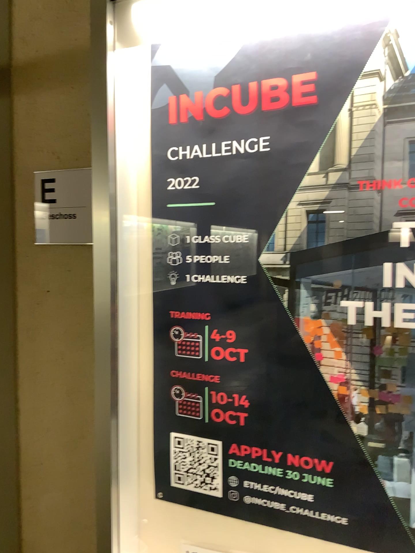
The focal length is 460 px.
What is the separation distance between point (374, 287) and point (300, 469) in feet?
1.46

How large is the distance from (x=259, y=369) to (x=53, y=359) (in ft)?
2.13

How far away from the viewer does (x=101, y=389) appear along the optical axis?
1118 mm

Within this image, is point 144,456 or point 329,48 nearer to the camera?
point 329,48

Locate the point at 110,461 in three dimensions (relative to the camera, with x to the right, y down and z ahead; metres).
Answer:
(-0.24, 0.45, 1.14)

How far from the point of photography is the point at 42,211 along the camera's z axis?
1.36 metres

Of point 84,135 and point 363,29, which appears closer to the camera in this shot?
point 363,29

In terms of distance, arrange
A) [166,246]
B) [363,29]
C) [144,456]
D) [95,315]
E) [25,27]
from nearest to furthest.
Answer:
[363,29] < [95,315] < [166,246] < [144,456] < [25,27]

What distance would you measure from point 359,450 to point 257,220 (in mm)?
547

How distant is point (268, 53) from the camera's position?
1016 mm

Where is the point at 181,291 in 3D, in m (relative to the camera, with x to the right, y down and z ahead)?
(-0.06, 0.04, 1.15)

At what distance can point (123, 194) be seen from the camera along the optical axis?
117 centimetres

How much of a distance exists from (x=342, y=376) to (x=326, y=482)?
0.24 meters

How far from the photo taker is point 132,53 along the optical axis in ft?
3.74

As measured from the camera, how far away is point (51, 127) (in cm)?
133

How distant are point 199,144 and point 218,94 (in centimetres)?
12

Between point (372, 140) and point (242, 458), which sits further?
point (242, 458)

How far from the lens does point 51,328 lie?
1.37 metres

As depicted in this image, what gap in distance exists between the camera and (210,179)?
1.11 metres

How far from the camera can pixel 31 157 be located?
4.50ft

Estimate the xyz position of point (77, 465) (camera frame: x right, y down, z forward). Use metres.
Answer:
(-0.38, 0.55, 1.36)

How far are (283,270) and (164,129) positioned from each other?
1.51 feet

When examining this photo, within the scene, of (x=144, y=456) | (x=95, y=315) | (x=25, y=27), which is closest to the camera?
(x=95, y=315)
